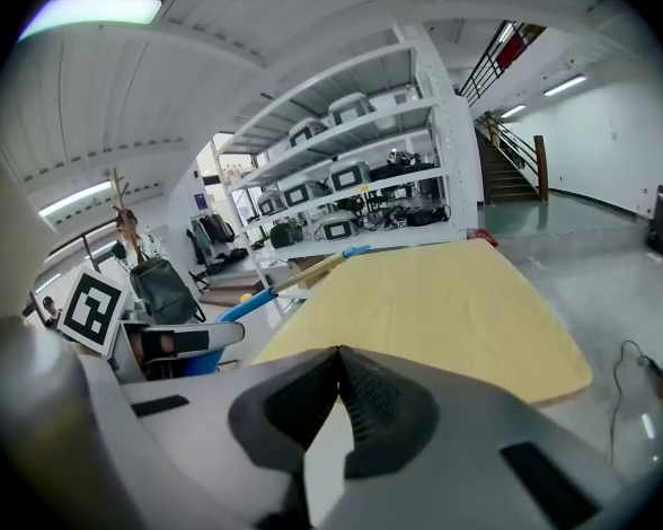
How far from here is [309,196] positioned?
1.36 metres

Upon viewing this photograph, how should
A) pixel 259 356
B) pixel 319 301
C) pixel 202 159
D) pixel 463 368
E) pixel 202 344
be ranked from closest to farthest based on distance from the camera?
pixel 202 344 → pixel 463 368 → pixel 259 356 → pixel 319 301 → pixel 202 159

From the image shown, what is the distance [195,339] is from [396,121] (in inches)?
59.94

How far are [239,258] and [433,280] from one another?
497.5cm

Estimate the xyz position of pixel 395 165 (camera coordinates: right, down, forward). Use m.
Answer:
(0.457, -0.727, 1.087)

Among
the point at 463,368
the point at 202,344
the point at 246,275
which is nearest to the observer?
the point at 202,344

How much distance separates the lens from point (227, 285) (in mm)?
2996

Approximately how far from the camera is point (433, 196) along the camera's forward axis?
14.235 feet

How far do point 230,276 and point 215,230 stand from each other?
5.186 feet

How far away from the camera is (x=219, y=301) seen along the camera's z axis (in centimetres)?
265.7

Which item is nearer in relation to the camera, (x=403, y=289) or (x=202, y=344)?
(x=202, y=344)

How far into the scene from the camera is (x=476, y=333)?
22.8 cm

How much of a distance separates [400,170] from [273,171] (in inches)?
48.21

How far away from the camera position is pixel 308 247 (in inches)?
63.95

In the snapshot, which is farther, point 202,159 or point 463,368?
point 202,159

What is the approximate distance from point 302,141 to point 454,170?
1.13 meters

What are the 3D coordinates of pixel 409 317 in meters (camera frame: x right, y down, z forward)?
(0.164, 0.111, 0.330)

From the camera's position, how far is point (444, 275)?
414 mm

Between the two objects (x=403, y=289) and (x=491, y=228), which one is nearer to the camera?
(x=403, y=289)

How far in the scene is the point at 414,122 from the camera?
1.03 metres

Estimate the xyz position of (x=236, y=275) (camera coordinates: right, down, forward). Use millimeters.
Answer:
(-1968, 221, 3291)

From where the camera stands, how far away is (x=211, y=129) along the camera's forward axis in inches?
73.44

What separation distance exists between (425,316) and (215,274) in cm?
469.6
